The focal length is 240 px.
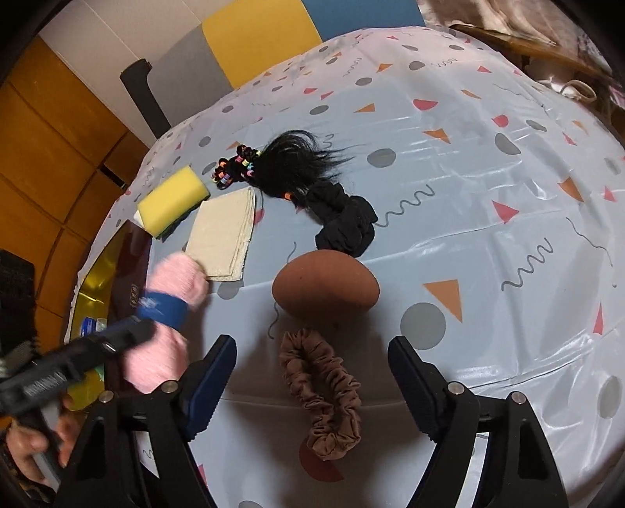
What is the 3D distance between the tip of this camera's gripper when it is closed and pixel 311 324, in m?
0.04

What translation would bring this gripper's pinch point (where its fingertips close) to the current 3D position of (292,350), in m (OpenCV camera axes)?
(-0.013, 0.014, 0.020)

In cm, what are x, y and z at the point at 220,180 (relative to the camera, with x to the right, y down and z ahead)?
(-11.9, -12.1, 28.4)

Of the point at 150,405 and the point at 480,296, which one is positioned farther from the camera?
the point at 480,296

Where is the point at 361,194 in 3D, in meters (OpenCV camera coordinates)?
(0.045, -0.071, 0.206)

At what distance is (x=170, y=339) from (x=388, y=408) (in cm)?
15.6

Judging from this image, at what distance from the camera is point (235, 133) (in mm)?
389

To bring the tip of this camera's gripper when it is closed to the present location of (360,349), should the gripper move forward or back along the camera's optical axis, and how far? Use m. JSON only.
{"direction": "forward", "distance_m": 0.021}

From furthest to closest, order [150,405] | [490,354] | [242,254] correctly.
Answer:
[242,254], [490,354], [150,405]

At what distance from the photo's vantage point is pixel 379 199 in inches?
7.73

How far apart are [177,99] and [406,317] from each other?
1.14 m

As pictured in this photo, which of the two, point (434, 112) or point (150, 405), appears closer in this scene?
point (150, 405)

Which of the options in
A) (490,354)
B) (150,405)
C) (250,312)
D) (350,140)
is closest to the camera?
(150,405)

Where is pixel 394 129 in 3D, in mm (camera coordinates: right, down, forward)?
(95, -164, 228)

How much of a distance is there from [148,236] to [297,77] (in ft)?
1.61

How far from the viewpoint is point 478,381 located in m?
0.11

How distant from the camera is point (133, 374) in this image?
0.415ft

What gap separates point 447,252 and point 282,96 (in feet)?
1.58

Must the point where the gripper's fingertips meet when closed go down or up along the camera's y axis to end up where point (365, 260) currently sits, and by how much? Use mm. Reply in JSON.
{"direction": "up", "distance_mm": 45}

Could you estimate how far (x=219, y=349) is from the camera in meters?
0.10

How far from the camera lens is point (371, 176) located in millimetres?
211

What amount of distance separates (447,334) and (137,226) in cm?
41.5

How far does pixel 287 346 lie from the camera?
0.498ft

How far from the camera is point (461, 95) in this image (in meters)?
0.19

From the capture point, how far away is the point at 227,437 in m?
0.15

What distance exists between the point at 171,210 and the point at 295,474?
0.32 m

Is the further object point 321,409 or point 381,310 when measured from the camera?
point 381,310
